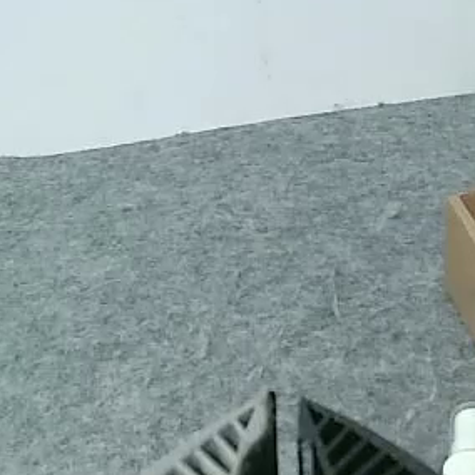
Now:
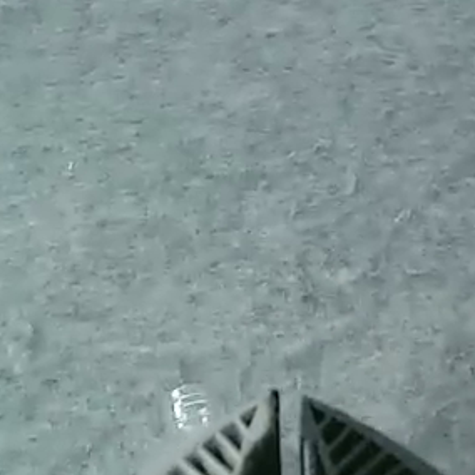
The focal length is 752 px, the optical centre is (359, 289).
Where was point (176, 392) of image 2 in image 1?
out of view
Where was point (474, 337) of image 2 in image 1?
out of view
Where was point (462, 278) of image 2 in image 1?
hidden
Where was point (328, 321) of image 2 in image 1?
out of view
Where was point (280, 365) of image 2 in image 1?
out of view
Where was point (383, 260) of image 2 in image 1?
hidden
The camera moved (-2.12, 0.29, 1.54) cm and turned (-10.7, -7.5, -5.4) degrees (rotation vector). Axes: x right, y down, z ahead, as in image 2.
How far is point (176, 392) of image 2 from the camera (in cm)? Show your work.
Same point in image 1: out of view, so can't triangulate
Estimated depth ~ 28.4 cm
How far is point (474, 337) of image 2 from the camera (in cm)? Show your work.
Same point in image 1: out of view, so can't triangulate
Estimated depth ~ 29.5 cm
